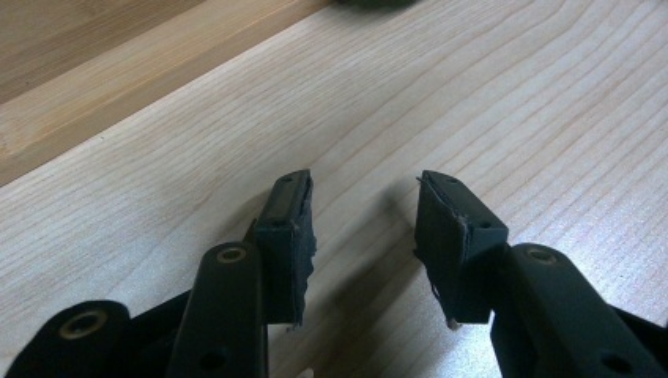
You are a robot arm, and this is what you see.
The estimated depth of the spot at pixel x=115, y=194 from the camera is 4.5in.
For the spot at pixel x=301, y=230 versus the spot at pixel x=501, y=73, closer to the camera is the spot at pixel x=301, y=230.
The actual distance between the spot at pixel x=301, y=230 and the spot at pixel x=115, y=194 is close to 3.0in.
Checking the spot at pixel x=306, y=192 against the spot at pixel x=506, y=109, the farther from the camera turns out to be the spot at pixel x=506, y=109.
